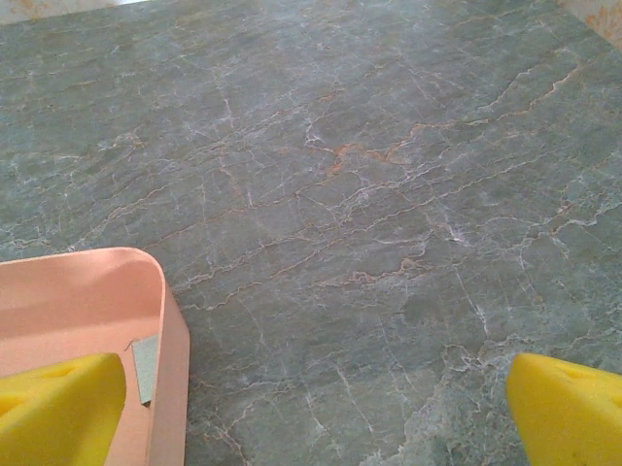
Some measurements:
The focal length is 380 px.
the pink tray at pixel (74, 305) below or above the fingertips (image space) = above
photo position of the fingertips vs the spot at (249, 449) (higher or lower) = higher
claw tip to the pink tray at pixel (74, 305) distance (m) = 0.12
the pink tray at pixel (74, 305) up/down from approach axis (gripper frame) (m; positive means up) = -0.02
